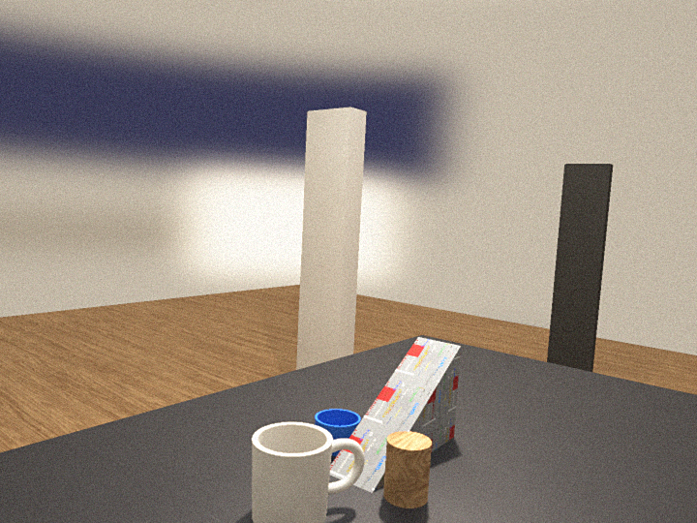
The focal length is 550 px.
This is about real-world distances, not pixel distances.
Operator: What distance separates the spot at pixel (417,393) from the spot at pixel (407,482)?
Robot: About 13.3 cm.
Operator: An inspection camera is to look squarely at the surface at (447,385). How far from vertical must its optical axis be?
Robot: About 90°.
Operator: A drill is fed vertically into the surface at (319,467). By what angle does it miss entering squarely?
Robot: About 88°.
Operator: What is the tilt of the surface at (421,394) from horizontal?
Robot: About 33°.
